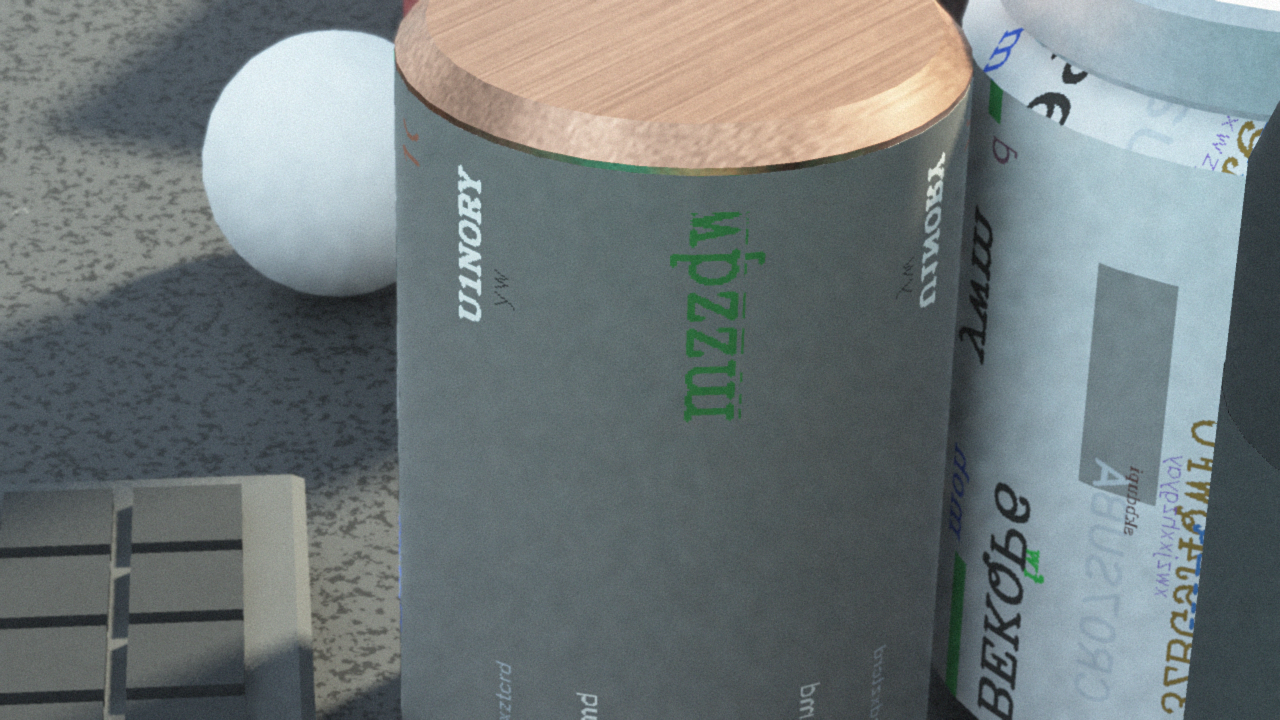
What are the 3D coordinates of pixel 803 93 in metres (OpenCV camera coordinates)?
(0.020, -0.032, 0.431)

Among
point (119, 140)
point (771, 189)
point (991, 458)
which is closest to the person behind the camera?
point (771, 189)

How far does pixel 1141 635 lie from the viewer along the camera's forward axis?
1.545 feet

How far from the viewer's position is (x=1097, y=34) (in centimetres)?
44.4

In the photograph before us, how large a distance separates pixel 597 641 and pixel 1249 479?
5.00 inches

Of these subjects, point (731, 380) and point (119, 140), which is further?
point (119, 140)

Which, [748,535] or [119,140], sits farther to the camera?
[119,140]

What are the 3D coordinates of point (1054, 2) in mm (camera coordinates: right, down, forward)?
(53, -45, 450)

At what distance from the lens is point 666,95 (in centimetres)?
42.9

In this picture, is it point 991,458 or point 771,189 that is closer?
point 771,189

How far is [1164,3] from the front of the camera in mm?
436

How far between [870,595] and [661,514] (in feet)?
0.113

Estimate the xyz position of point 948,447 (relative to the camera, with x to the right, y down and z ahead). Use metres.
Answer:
(0.043, 0.012, 0.493)

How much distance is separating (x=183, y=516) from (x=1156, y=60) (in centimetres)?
16.5

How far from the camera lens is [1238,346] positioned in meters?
0.348

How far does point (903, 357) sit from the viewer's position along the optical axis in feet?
1.468

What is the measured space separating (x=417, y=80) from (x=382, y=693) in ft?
0.359

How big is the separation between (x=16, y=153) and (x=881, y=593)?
26.4cm

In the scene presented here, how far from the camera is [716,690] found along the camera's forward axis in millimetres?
456

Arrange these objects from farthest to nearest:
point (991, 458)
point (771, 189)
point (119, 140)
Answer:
point (119, 140), point (991, 458), point (771, 189)

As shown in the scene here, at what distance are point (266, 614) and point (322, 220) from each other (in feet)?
0.358

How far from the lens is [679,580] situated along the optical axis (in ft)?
1.469

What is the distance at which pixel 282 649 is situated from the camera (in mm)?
495
